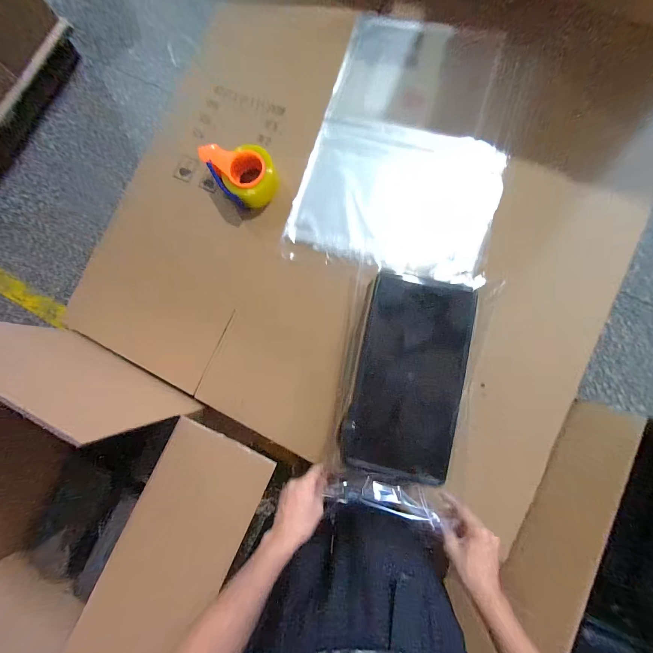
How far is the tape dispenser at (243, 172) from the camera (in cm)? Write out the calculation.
Endpoints: (199, 160), (272, 160)
True span: about 15.6 cm
Span in the image = 272 - 199 = 73 px
Focal length: about 290 px
Distance = focal length * true span / span in the image = 290 * 15.6 / 73 = 62.0 cm
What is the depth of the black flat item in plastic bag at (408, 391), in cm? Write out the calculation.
Endpoints: (425, 280), (388, 481)
True span: about 31.1 cm
Span in the image = sqrt((425 - 388)^2 + (481 - 280)^2) = 204 px
Distance = focal length * true span / span in the image = 290 * 31.1 / 204 = 44.2 cm
